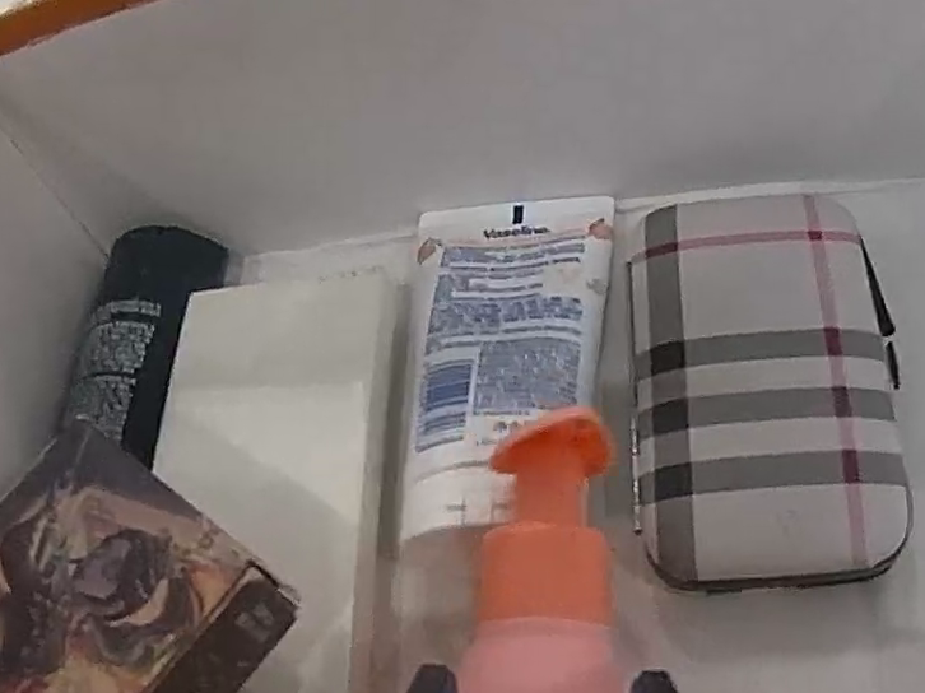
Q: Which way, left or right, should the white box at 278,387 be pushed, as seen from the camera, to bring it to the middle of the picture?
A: right
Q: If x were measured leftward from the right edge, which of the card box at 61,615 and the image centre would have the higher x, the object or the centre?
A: the object
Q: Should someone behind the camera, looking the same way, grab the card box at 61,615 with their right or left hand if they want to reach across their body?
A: right
